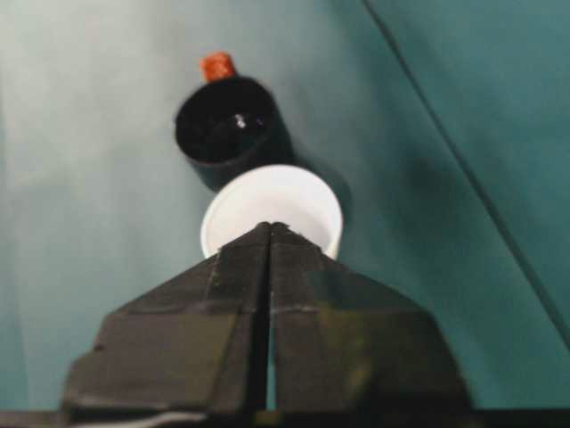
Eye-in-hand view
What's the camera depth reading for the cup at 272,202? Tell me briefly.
It's 34.5 centimeters away.

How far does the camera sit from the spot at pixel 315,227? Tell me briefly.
Roughly 34.3 centimeters from the viewpoint.

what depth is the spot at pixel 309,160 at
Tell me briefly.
It's roughly 40.7 centimeters from the lens.

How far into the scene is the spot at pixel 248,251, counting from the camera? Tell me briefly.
Approximately 9.7 centimeters.

